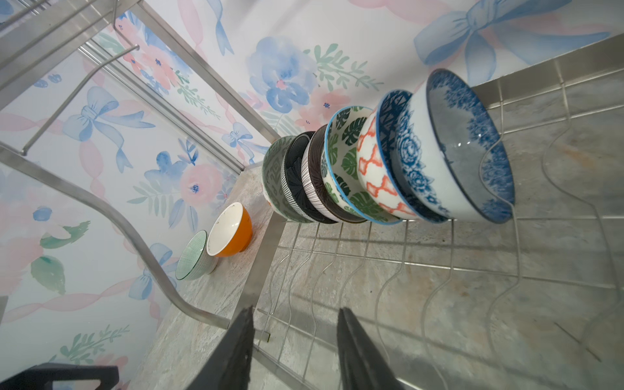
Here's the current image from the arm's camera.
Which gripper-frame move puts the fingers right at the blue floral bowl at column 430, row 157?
Right: 90 mm, up: 44 mm and forward: 74 mm.
